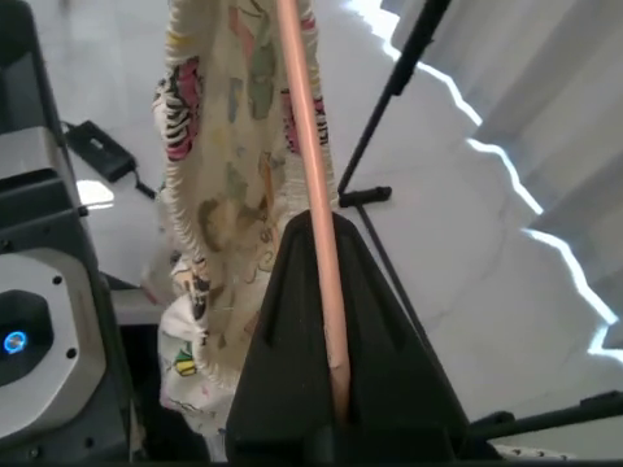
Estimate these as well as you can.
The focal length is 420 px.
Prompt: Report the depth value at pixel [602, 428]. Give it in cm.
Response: Around 115.0 centimetres

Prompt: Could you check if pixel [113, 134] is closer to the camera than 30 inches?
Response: No

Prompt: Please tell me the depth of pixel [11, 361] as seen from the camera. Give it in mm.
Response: Around 296 millimetres

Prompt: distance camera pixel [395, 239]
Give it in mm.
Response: Around 1311 millimetres

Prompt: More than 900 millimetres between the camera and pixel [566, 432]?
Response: Yes

